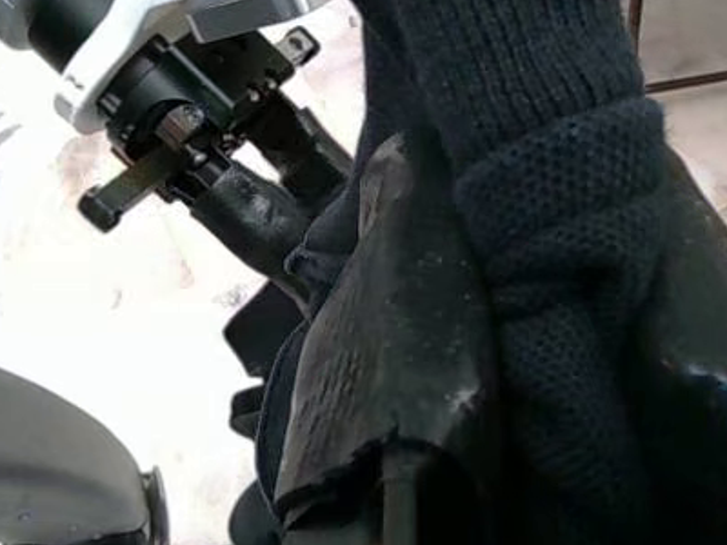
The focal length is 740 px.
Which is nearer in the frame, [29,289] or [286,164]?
[286,164]

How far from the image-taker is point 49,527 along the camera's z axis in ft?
1.473

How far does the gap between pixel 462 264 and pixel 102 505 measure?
18.45 inches

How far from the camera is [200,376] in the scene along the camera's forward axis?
97.8 cm

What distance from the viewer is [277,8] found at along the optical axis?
0.194 m

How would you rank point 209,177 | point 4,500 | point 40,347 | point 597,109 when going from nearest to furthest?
point 597,109 → point 209,177 → point 4,500 → point 40,347

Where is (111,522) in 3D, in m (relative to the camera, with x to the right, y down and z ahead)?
(-0.156, 0.155, 0.491)

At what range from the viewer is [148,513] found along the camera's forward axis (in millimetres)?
542

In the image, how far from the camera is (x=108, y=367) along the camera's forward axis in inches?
38.79

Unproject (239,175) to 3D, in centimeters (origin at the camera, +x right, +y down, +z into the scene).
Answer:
(-3.9, -3.1, 23.3)

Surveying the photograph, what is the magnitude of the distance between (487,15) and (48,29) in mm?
215

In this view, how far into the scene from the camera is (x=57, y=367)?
98.5 cm

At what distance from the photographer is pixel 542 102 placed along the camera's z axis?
0.190 ft

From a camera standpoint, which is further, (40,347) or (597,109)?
(40,347)

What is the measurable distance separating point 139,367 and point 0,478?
60.0 centimetres

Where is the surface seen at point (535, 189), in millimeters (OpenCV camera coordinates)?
(14, -7, 56)

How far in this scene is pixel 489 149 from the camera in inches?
2.38

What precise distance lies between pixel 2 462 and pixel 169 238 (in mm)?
694

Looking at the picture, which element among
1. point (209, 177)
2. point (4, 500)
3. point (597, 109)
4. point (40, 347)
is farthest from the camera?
point (40, 347)

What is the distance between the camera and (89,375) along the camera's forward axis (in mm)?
980

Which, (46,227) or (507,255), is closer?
(507,255)

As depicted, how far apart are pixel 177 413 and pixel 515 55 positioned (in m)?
0.951

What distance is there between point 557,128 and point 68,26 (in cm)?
21.8
